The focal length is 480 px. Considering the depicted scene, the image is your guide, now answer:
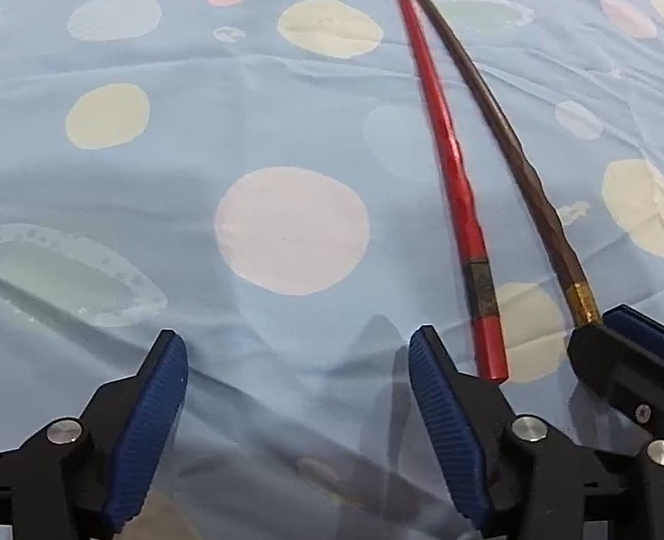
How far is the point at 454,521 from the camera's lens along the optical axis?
11.7 centimetres

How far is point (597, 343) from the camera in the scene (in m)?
0.129

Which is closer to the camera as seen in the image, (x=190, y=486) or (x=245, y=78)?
(x=190, y=486)

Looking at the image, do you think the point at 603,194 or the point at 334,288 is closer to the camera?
the point at 334,288

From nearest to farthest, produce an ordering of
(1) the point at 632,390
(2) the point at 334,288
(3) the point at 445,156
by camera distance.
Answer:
1. (1) the point at 632,390
2. (2) the point at 334,288
3. (3) the point at 445,156

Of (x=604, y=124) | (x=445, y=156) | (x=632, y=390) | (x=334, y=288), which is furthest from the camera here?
(x=604, y=124)

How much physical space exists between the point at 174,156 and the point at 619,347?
0.157 m

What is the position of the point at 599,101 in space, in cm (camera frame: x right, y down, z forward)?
(13.3, -7.7, 19.9)

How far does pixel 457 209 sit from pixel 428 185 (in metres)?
0.014

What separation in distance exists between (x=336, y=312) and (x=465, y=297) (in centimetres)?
4.1

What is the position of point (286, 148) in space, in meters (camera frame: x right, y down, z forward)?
(-0.016, -0.043, 0.166)

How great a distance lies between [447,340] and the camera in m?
0.141

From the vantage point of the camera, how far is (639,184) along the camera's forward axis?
17.9cm

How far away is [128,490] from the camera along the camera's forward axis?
0.242ft

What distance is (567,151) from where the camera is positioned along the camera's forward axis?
18.1cm

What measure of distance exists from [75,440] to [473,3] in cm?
26.0

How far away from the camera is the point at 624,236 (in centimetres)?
16.5

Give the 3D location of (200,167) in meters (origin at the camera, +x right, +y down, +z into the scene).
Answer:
(-0.045, -0.035, 0.158)

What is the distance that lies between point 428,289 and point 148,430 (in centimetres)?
9.2

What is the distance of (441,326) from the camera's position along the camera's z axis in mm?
142

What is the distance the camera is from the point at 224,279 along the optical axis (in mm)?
141

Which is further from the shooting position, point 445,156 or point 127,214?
point 445,156

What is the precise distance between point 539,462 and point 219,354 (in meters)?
0.089
